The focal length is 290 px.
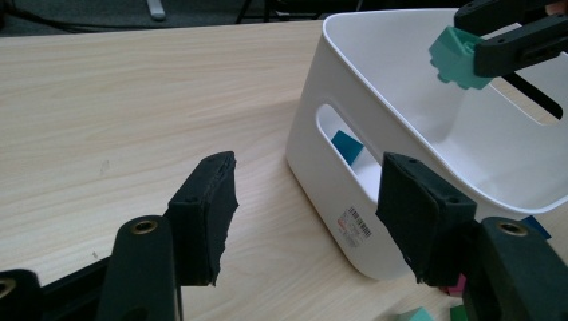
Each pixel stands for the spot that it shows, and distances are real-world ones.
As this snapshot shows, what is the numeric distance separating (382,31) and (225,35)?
0.257 meters

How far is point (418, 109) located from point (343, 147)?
5.98 inches

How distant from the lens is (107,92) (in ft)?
1.030

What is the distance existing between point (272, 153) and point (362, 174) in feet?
0.333

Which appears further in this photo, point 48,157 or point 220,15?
point 220,15

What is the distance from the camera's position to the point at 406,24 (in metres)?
0.268

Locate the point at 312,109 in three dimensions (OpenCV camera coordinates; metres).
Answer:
(0.023, -0.041, 0.229)

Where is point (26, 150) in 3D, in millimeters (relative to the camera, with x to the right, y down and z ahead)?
(-227, -9, 254)

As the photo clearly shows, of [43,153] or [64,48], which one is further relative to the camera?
[64,48]

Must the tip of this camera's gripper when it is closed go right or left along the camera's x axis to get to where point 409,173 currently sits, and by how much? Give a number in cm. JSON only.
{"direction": "right", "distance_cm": 2.1}

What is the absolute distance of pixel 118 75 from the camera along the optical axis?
13.16 inches

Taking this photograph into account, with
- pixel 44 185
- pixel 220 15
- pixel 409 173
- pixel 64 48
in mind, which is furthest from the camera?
pixel 220 15

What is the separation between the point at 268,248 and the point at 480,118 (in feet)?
0.991

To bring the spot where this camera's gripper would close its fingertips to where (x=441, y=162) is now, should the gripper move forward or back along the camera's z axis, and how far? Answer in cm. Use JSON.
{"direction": "forward", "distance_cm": 2.8}

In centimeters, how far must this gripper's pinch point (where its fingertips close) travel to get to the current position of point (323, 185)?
13.5

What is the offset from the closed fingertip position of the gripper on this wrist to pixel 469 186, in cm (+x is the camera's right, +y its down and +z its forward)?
(7.7, 0.5, 2.1)

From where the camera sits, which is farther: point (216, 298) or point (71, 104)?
point (71, 104)

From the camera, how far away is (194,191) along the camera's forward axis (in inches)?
3.10

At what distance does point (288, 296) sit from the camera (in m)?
0.230

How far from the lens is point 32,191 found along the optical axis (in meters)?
0.233

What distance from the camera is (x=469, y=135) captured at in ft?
1.207

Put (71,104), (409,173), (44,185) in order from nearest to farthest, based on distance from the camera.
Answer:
(409,173) < (44,185) < (71,104)

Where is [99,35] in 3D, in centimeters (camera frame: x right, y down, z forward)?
(-23.6, -16.1, 36.9)

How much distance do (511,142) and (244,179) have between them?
11.99 inches

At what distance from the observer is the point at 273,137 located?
1.085 ft

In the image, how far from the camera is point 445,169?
0.460ft

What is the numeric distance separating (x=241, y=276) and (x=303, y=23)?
1.461 feet
